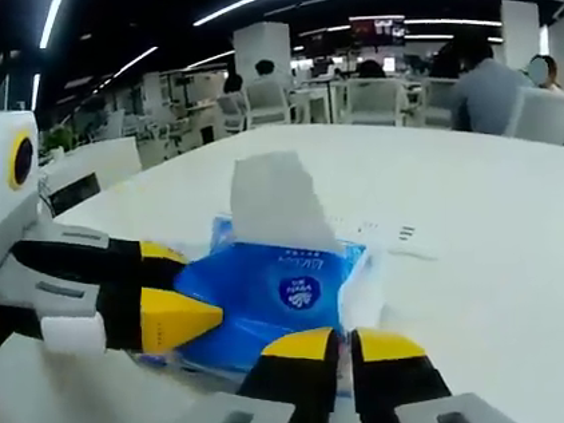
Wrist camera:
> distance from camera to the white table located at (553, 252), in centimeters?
18.3 centimeters
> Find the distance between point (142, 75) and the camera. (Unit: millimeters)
4938 millimeters
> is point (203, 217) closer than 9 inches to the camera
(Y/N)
N
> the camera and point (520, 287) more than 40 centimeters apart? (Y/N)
N
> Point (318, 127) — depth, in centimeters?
90.7 centimeters
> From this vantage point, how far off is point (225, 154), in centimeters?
74.2 centimeters
